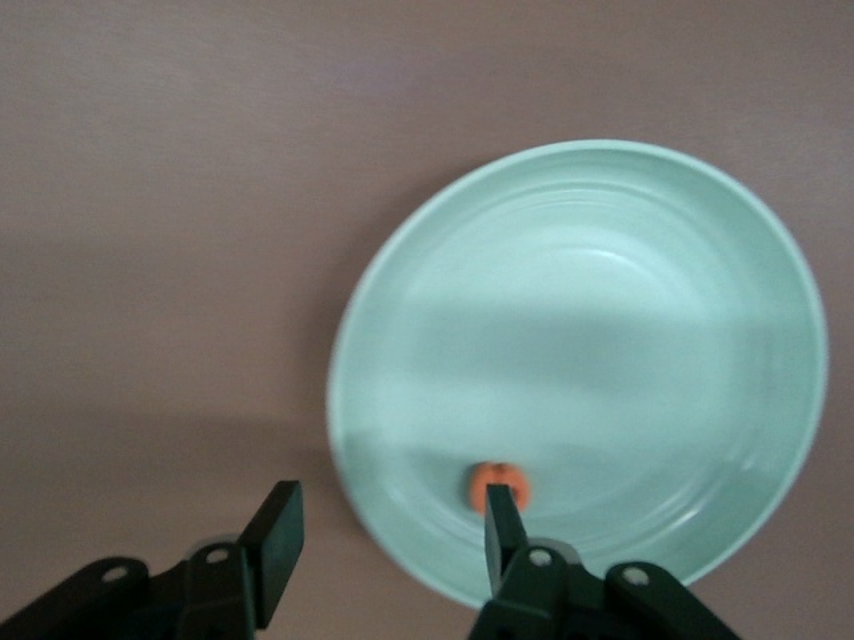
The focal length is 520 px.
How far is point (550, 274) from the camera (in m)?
0.212
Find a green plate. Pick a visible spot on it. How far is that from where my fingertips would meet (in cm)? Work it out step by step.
Where the fingertips would meet: pixel (396, 509), depth ~ 16.4 cm
Green plate: pixel (601, 322), depth ~ 21.8 cm
Ahead = object depth - fingertip depth = 21.8 - 16.4 = 5.4 cm
Right of the fingertips ~ 8.3 cm
Down from the fingertips ~ -6.0 cm
Total distance = sqrt(ahead**2 + right**2 + down**2) = sqrt(5.4**2 + 8.3**2 + (-6.0)**2) = 11.6 cm
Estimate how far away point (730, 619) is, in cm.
25.8
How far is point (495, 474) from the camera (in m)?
0.227
